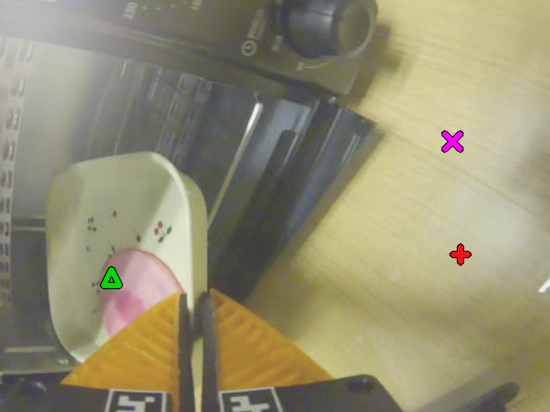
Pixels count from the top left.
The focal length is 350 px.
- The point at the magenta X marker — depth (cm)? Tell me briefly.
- 15.0 cm from the camera.
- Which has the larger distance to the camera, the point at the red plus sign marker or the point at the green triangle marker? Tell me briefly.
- My answer is the point at the green triangle marker.
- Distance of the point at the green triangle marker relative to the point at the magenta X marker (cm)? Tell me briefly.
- Best guess: 19.7 cm.
